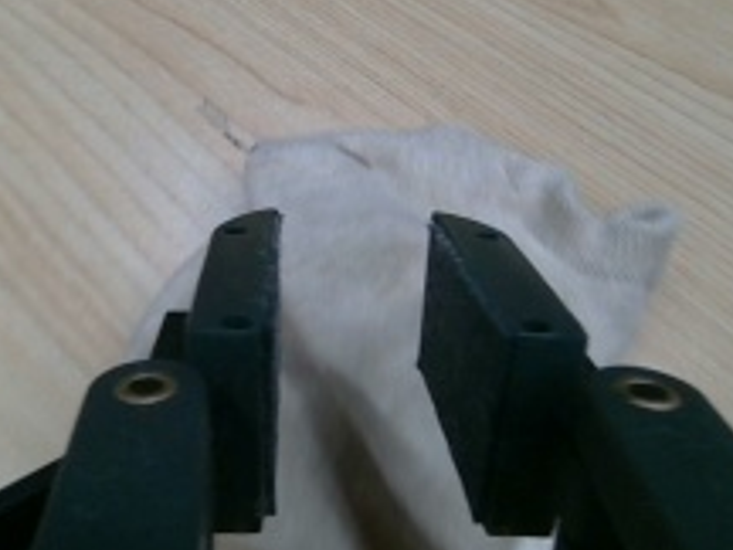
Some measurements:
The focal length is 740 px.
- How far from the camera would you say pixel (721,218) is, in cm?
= 18.7
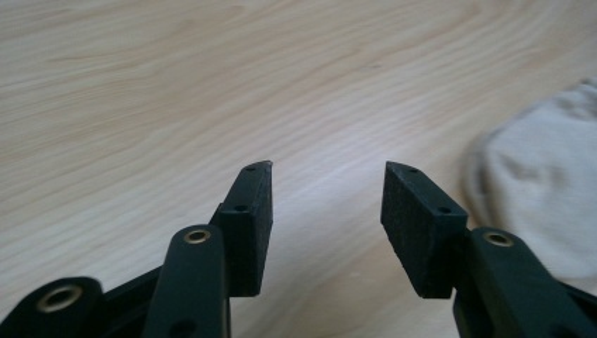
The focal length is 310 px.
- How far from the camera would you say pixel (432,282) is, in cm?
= 7.6
